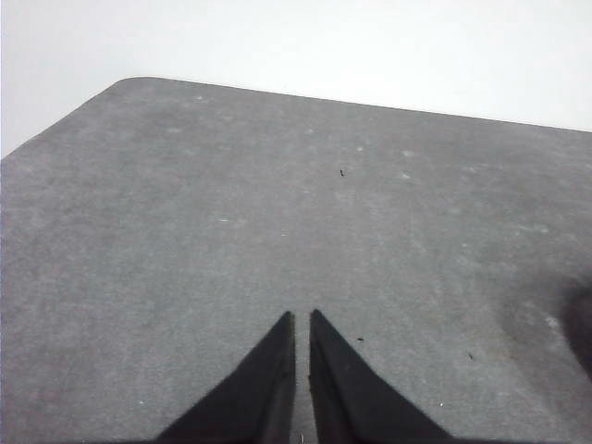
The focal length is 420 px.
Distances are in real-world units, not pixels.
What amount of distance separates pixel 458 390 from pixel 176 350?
0.171m

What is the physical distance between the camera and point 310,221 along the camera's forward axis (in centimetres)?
39.0

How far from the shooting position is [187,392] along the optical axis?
0.231 meters

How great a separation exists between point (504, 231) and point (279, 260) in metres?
0.233

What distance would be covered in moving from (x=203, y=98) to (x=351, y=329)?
484 millimetres

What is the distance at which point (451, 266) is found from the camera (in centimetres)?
35.7

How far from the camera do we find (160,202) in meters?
0.388

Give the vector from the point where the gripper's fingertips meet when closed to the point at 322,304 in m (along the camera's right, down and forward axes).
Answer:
(0.013, 0.029, 0.177)

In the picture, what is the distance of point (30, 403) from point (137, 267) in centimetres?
11.4

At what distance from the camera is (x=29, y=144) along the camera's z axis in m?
0.454

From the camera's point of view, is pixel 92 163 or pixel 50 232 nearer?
pixel 50 232

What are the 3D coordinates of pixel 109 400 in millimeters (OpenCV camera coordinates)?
(-102, 93, 222)

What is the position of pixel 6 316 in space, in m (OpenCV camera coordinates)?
(-0.183, 0.058, 0.260)

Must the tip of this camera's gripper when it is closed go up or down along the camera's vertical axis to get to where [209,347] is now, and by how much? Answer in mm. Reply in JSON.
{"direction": "down", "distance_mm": 47}

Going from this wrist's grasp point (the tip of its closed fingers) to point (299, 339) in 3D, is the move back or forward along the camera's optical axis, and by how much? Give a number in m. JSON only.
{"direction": "forward", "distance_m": 0.148}

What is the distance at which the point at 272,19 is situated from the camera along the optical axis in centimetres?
64.6

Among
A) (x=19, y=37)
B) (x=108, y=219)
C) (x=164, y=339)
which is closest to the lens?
(x=164, y=339)

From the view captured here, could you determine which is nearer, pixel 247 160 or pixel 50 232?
pixel 50 232

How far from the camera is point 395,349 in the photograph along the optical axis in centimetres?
27.4

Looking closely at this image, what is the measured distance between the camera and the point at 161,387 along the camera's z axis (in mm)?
232

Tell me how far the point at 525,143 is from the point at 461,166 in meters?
0.178

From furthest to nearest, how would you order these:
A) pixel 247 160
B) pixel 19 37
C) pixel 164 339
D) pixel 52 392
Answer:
pixel 19 37
pixel 247 160
pixel 164 339
pixel 52 392

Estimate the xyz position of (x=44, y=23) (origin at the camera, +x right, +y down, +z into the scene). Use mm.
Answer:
(-395, -304, 642)

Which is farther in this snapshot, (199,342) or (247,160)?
(247,160)

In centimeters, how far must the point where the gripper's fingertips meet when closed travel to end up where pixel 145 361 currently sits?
16.1

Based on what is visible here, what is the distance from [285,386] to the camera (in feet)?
0.320

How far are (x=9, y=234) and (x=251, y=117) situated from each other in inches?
14.07
